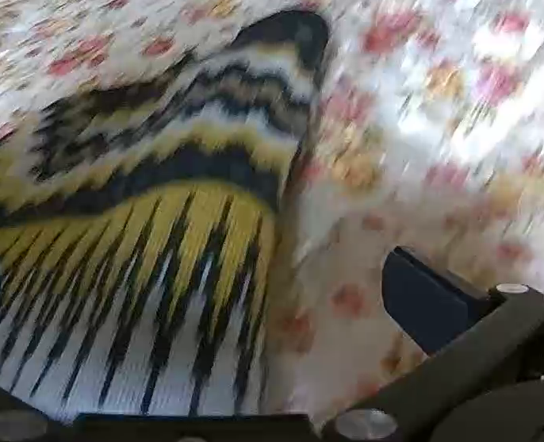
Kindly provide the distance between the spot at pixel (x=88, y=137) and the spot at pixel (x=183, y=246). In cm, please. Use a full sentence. As the crow flies, the spot at pixel (x=88, y=137) to the spot at pixel (x=183, y=246) is 12.0 centimetres.
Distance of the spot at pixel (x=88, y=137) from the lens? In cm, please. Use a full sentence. The spot at pixel (x=88, y=137) lies at roughly 27.6 centimetres from the camera.
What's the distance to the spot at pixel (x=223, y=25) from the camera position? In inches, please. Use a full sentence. The z-distance from the camera to the spot at pixel (x=223, y=25) is 15.2 inches.
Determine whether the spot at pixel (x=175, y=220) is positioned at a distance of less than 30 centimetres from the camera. Yep
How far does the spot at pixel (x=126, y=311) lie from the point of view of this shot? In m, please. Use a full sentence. From the viewpoint of this photo, the spot at pixel (x=126, y=311) is 0.173 metres away.
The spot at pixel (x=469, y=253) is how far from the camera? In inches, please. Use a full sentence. From the lens, the spot at pixel (x=469, y=253) is about 9.1 inches away.
